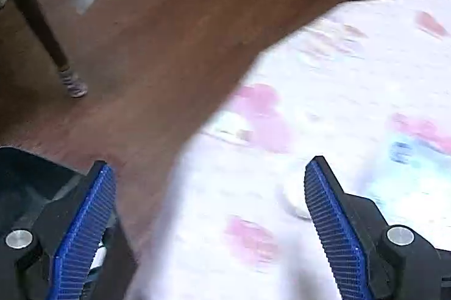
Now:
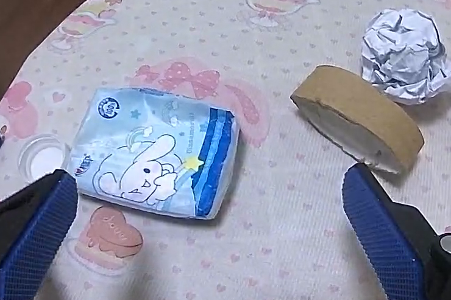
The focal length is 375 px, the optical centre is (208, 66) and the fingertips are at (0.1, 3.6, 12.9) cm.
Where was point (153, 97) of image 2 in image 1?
[431, 152]
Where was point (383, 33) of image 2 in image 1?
out of view
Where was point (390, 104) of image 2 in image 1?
out of view
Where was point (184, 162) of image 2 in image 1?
out of view
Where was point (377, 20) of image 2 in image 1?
out of view
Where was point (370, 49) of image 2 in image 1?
out of view
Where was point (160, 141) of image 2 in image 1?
[436, 195]
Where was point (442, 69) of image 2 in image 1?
out of view
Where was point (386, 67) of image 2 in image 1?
out of view
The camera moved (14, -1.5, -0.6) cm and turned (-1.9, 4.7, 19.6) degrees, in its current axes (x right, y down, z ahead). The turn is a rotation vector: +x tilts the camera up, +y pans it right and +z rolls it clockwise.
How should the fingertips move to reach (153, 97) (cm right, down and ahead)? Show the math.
Match in image 1: (431, 152)
Lens distortion: too large to triangulate
Depth by eye ≈ 18.6 cm
Right of the camera = (x - centre x) * depth / focal length = (153 - 208) * 18.6 / 375 = -2.7 cm
Down from the camera = (y - centre y) * depth / focal length = (97 - 66) * 18.6 / 375 = 1.5 cm
Offset = (right, down, depth) - fingertips = (-2.7, 1.5, 18.6) - (0.1, 3.6, 12.9) = (-2.8, -2.1, 5.7) cm
Would closing now pinch that exact spot? no
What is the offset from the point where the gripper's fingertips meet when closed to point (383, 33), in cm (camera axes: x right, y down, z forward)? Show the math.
Match in image 1: out of view, so can't triangulate
Depth by eye ≈ 17.3 cm
Right of the camera ≈ 8.8 cm
Down from the camera ≈ -1.6 cm
Offset = (right, down, depth) - fingertips = (8.8, -1.6, 17.3) - (0.1, 3.6, 12.9) = (8.7, -5.2, 4.4) cm
Would closing now pinch that exact spot? no
